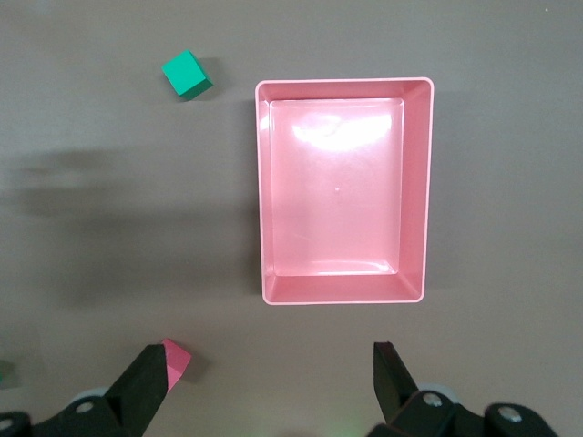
> Tell me how far into the scene the pink tray sits, measured from the camera. Answer in inches. Number only.
22.9
> Set the gripper width for the green cube: how wide is it? Answer in inches. Number only.
2.0
> Looking at this photo, what's the depth of the green cube? Answer in inches. Number only.
20.5
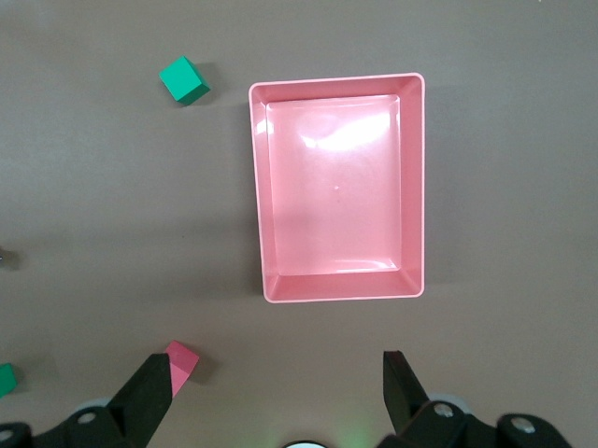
> Tell me how far into the scene the pink tray sits, measured from the camera. Answer in inches. Number only.
23.6
> Looking at this photo, what's the depth of the green cube at (181, 77)? Answer in inches. Number only.
21.5
